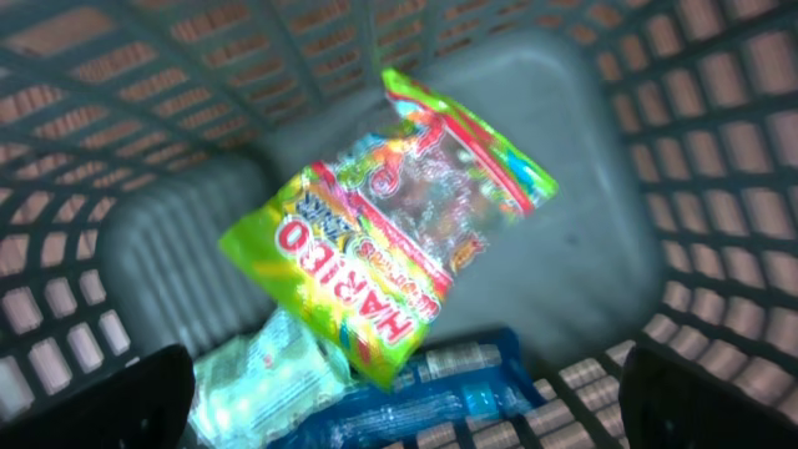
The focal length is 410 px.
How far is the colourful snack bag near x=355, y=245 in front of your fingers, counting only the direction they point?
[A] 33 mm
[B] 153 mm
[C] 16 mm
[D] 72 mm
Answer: B
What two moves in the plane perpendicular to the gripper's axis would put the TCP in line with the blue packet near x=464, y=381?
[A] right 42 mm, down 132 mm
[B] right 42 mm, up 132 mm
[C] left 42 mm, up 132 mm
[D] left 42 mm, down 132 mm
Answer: A
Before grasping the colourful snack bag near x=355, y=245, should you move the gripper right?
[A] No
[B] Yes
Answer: A
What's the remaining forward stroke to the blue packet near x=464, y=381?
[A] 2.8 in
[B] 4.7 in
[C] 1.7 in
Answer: B
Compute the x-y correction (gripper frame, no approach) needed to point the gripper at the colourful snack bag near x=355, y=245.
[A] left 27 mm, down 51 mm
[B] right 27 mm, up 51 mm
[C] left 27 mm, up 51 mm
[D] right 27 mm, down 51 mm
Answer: A
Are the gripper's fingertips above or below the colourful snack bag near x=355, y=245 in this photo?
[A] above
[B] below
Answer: B
